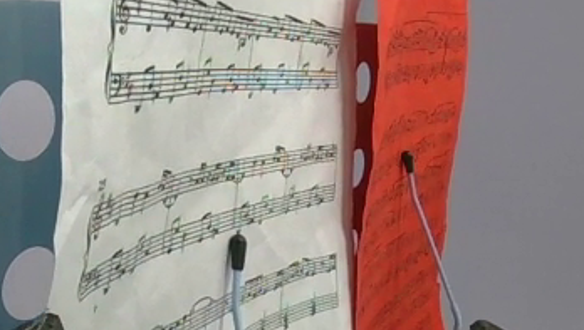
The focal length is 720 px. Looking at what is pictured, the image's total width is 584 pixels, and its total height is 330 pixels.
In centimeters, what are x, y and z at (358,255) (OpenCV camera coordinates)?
(3.3, 4.6, 36.2)

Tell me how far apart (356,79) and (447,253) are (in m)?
0.646

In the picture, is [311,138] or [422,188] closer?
[311,138]

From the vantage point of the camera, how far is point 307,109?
1.027 feet

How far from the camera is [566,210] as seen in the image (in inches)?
33.75

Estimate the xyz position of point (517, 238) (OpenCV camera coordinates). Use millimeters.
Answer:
(279, 93, 896)

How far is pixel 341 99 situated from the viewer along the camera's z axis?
1.117 ft

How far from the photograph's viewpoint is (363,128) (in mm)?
368

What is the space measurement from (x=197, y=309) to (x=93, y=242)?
2.68 inches

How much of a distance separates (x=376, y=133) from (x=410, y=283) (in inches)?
5.82

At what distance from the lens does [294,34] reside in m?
0.296

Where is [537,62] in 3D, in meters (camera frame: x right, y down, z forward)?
(0.286, -0.117, 0.864)

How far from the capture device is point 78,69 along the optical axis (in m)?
0.182

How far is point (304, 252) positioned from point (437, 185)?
18.0 cm

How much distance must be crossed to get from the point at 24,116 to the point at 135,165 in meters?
0.034

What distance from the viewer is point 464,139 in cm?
92.7

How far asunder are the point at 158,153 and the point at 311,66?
0.360ft

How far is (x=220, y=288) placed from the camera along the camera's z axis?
0.879ft

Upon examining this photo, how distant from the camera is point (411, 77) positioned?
405mm
